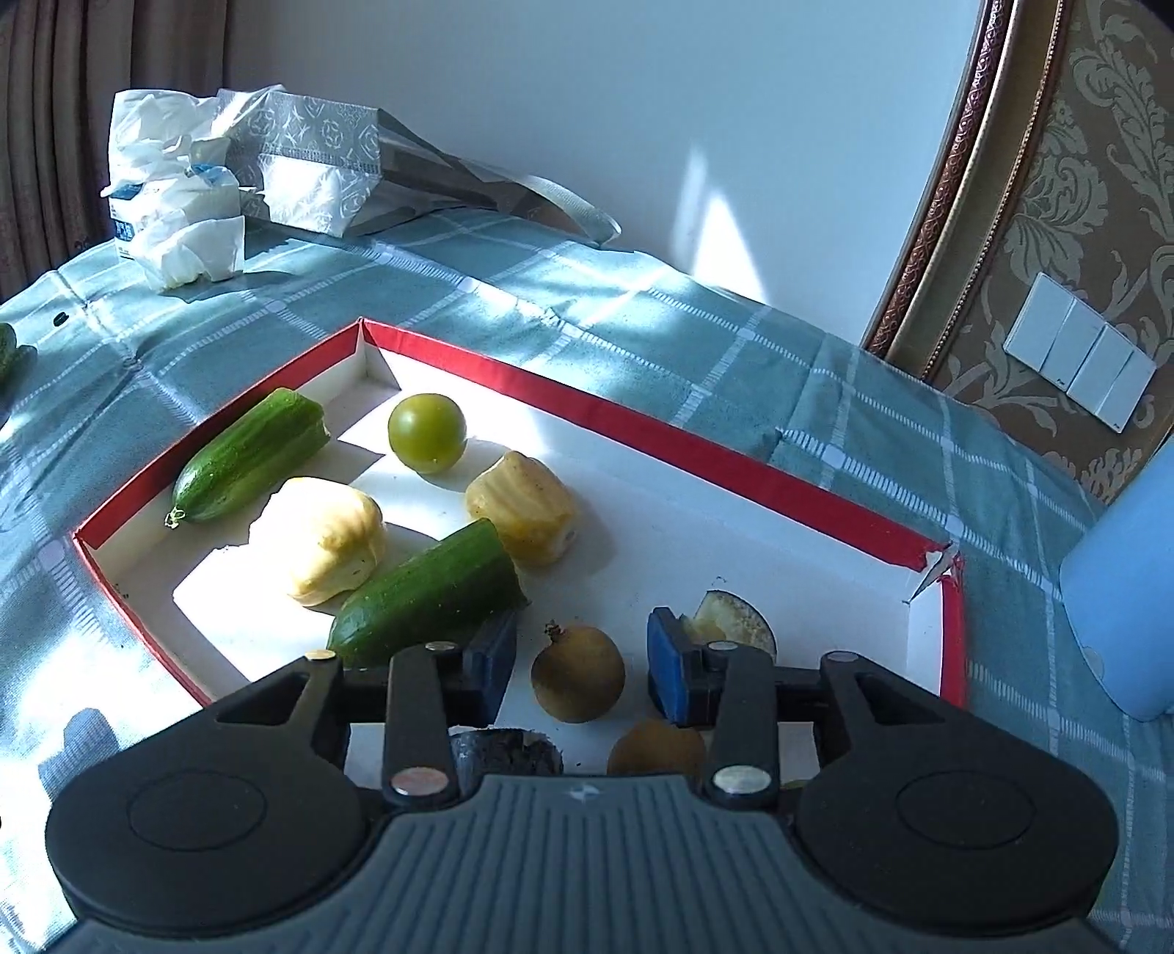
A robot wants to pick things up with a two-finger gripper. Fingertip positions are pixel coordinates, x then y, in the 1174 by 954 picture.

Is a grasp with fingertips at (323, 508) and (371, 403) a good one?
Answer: No

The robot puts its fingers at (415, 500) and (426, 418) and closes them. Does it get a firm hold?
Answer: Yes

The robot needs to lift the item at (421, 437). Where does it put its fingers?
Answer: [[416, 495], [481, 436]]

